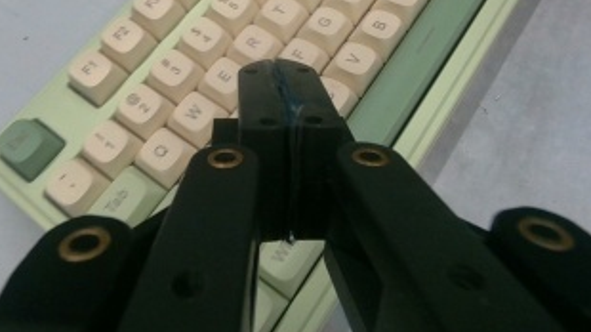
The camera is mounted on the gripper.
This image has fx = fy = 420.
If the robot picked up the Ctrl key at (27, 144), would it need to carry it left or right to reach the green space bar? right
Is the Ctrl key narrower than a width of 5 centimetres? yes
